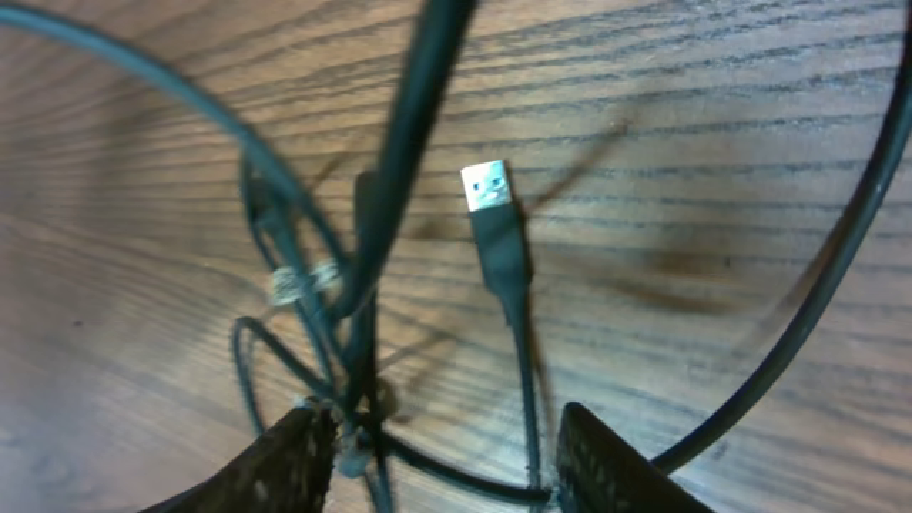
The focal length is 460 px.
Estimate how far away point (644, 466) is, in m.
0.066
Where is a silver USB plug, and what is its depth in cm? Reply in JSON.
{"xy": [486, 184], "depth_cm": 14.1}
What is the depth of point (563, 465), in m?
0.090
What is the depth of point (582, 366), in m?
0.140
